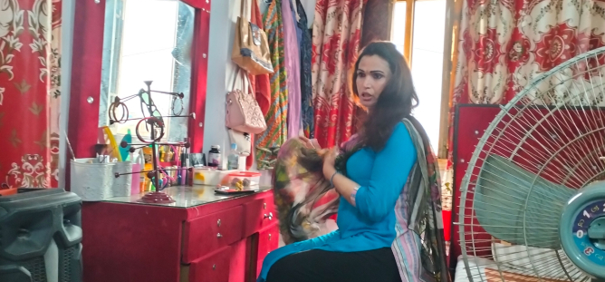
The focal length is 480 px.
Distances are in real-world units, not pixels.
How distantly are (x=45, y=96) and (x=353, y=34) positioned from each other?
2.01m

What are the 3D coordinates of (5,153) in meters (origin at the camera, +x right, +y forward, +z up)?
(-0.71, 1.15, -0.03)

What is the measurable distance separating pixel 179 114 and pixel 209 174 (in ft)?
0.98

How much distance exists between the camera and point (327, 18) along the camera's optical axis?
295 cm

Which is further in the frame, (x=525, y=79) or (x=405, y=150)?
(x=525, y=79)

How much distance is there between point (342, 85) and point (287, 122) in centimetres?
46

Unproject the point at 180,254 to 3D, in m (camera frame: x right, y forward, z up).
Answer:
(-0.35, 1.38, -0.33)

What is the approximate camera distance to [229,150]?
2.31 m

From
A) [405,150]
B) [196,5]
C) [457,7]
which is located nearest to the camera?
[405,150]

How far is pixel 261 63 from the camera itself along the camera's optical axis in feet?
7.45

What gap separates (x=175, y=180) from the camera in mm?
1923

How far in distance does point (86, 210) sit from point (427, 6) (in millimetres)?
2299

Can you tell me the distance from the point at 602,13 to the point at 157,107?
6.94ft

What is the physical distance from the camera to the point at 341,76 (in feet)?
9.58

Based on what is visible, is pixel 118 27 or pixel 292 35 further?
pixel 292 35

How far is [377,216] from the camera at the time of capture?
4.09 feet

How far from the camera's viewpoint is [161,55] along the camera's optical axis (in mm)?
1931

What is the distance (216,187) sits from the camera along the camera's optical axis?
190 cm

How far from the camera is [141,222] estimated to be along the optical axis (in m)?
1.39

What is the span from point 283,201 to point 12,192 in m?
0.75

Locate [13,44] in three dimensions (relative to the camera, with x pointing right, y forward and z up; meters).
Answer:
(-0.69, 1.14, 0.23)

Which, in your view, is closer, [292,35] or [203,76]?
[203,76]

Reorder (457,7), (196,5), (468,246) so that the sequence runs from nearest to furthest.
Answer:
(468,246) < (196,5) < (457,7)
